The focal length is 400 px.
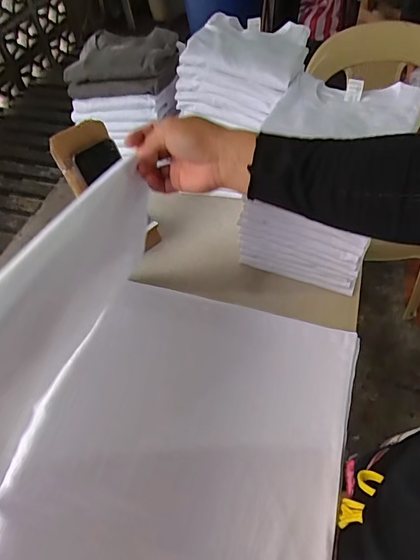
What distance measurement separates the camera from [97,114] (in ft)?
2.483

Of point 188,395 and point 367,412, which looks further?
point 367,412

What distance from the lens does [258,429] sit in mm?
568

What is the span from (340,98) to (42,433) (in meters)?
0.705

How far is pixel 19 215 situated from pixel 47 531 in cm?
196.7

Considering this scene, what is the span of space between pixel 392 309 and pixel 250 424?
115.2 centimetres

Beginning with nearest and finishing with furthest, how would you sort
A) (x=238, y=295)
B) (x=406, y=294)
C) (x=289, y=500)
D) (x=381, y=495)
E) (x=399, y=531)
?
(x=399, y=531) < (x=381, y=495) < (x=289, y=500) < (x=238, y=295) < (x=406, y=294)

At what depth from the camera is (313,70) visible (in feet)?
4.146

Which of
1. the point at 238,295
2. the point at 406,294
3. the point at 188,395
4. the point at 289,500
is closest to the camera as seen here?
the point at 289,500

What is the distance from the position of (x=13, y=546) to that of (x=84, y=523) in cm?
9.3

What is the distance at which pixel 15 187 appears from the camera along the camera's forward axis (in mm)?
2290

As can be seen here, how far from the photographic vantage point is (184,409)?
59.5 centimetres

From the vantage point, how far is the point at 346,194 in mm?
359

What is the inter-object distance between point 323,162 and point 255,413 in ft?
1.222

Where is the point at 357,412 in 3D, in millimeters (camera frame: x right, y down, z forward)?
(487, 440, 1310)

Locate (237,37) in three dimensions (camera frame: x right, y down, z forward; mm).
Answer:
(48, -427, 698)

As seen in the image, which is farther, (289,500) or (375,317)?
(375,317)

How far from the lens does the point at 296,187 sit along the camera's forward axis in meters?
0.374

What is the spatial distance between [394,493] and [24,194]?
93.10 inches

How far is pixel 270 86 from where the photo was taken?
0.651m

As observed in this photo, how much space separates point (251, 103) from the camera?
678 mm

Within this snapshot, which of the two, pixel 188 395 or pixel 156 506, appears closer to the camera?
pixel 156 506

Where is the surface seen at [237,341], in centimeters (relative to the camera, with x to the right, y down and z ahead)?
(4.4, 9.9, 63.6)
